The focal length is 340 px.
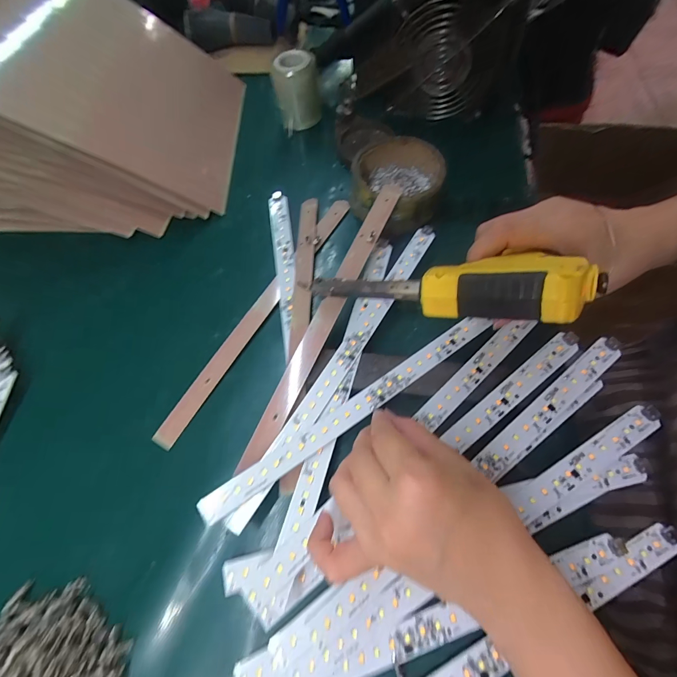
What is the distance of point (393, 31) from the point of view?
0.33 metres

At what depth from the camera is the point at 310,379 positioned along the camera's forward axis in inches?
10.64

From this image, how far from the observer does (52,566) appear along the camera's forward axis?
235 mm

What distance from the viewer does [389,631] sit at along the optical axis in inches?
8.22

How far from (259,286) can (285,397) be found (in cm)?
11.7

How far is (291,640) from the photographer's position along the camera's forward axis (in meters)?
0.21

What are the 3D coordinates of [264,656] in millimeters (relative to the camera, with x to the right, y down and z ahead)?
(-45, 194, 207)

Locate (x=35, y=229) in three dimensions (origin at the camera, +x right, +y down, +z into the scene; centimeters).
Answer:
(-32.6, -11.7, 36.5)

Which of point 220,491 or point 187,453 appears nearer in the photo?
point 220,491

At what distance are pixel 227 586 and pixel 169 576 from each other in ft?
0.14

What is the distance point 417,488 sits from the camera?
165 mm

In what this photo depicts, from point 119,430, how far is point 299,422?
0.480 ft

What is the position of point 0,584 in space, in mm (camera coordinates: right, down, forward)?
(-228, 166, 230)

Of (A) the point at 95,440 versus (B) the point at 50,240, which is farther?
(B) the point at 50,240

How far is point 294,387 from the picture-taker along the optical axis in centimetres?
26.5

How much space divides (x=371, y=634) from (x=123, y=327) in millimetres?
306

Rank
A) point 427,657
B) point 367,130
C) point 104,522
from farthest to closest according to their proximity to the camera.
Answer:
1. point 367,130
2. point 104,522
3. point 427,657

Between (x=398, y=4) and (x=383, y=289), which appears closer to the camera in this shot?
(x=383, y=289)

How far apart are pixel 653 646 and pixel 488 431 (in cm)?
20.3

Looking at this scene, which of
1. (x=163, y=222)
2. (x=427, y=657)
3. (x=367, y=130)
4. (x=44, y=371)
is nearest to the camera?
(x=427, y=657)

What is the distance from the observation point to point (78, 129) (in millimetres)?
425

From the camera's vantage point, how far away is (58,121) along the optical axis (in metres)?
0.41

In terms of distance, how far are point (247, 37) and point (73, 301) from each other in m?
0.41
